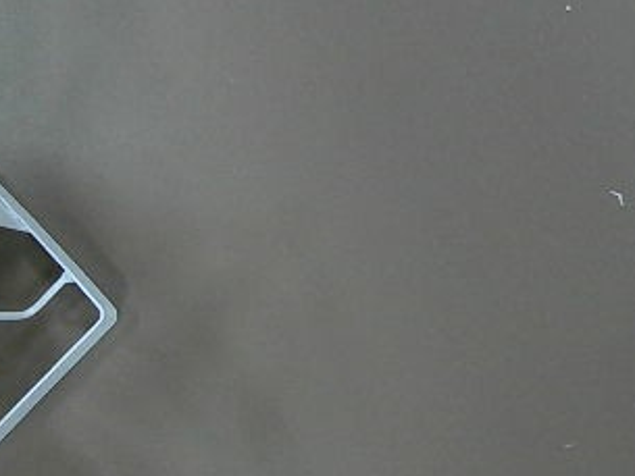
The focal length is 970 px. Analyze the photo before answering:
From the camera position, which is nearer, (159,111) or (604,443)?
(604,443)

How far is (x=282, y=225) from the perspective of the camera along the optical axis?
17.08 inches

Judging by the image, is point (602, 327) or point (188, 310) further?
point (188, 310)

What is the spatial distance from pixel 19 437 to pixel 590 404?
25.2cm

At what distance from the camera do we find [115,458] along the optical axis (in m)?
0.439

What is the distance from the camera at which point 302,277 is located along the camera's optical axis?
0.429 metres

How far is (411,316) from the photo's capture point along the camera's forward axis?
0.416m

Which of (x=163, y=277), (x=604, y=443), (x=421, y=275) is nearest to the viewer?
(x=604, y=443)

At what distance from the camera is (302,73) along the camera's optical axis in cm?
44.0

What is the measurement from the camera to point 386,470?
1.349 ft

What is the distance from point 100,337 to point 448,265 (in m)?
0.160

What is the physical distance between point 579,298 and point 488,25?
127mm

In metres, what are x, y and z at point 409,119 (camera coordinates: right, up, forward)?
(0.041, 0.053, 0.426)

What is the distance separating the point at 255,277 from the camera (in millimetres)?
434

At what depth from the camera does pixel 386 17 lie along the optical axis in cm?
43.4

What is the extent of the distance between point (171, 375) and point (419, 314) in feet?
0.372

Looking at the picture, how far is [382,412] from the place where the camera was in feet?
1.359

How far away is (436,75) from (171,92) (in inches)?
4.84

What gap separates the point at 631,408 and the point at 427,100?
0.516 ft

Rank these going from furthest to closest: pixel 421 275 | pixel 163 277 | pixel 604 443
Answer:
pixel 163 277 > pixel 421 275 > pixel 604 443

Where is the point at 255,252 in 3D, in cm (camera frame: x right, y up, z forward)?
(-2.8, -0.6, 43.6)

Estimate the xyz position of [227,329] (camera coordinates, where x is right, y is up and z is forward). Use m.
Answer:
(-0.039, -0.040, 0.434)
